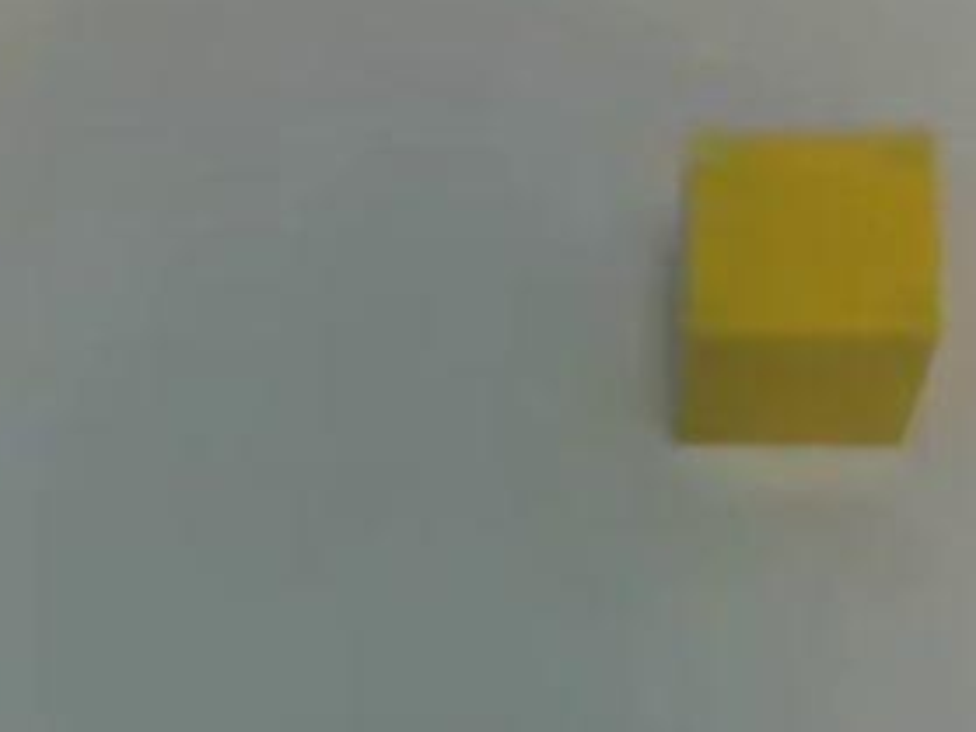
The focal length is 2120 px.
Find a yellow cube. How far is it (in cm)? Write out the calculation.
Pixel: (806, 285)
Opposite edges: (808, 131), (808, 443)
Span in the image = 443 - 131 = 312 px
Real span ≈ 5.4 cm
Distance = focal length * real span / span in the image = 2120 * 5.4 / 312 = 36.7 cm
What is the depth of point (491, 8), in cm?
43.7
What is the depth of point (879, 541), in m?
0.380
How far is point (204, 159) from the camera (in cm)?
42.7
